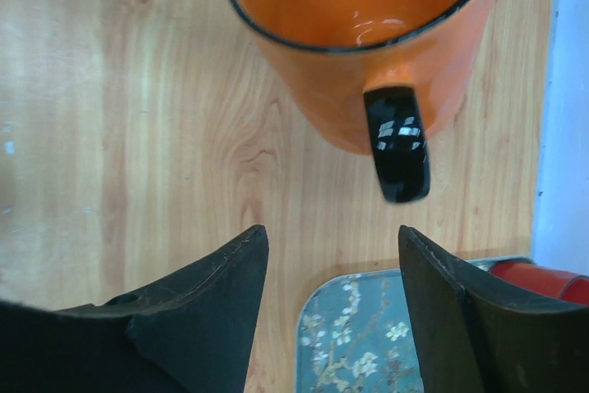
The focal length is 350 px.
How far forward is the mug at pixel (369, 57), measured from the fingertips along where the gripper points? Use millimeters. 6
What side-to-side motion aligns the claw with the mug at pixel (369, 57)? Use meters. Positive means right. 0.015
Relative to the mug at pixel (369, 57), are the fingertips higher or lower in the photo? lower
